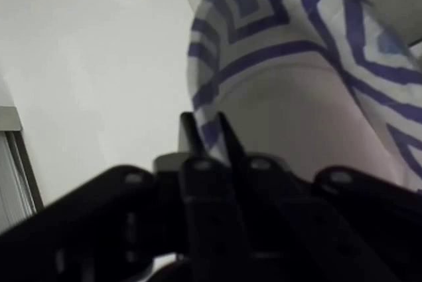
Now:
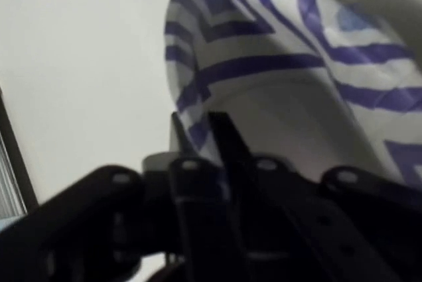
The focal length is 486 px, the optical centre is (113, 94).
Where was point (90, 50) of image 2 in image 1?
[130, 122]
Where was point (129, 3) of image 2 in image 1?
[174, 99]
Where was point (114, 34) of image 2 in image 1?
[156, 116]
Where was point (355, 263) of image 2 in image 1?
on the gripper
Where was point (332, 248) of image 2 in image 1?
on the gripper
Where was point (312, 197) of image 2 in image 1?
on the gripper
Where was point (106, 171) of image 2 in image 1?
on the gripper
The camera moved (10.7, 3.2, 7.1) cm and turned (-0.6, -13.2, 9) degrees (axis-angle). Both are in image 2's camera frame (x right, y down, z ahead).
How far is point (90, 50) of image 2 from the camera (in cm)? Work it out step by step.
Match in image 1: (130, 122)
Lens distortion: small
Corrected for the turn = (130, 122) rotated by (0.6, 13.2, -9) degrees = (249, 106)
Disparity in x = 249 - 90 = 159 px
Pixels from centre = 249 - 113 = 136 px
Depth = (focal length × move right - pixels from centre × move ahead) / disparity = (486 × 10.7 - 136 × 7.1) / 159 = (5200.2 - 965.6) / 159 = 4234.6 / 159 = 26.6 cm
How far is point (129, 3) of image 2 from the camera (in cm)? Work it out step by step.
Match in image 1: (174, 99)
Lens distortion: small
Corrected for the turn = (174, 99) rotated by (0.6, 13.2, -9) degrees = (292, 75)
Disparity in x = 292 - 129 = 163 px
Pixels from centre = 292 - 113 = 179 px
Depth = (focal length × move right - pixels from centre × move ahead) / disparity = (486 × 10.7 - 179 × 7.1) / 163 = (5200.2 - 1270.9) / 163 = 3929.3 / 163 = 24.1 cm
